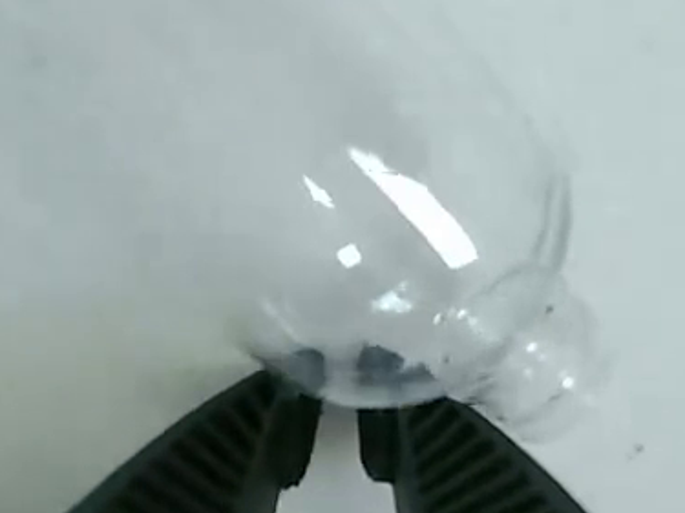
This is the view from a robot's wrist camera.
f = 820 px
the spot at pixel (559, 293) z-depth:
5.9 in
the spot at pixel (10, 94) z-depth:
5.1 in
camera-to-spot at pixel (194, 462) distance:
4.2 in
distance the spot at pixel (594, 254) to the spot at pixel (194, 462):
3.3 in
the spot at pixel (263, 50) z-depth:
5.3 in
depth to the spot at pixel (225, 221):
5.4 in
3D distance between the spot at pixel (263, 50) and the spot at pixel (559, 293):
2.7 in
the spot at pixel (594, 254) depth (from camera):
6.0 in
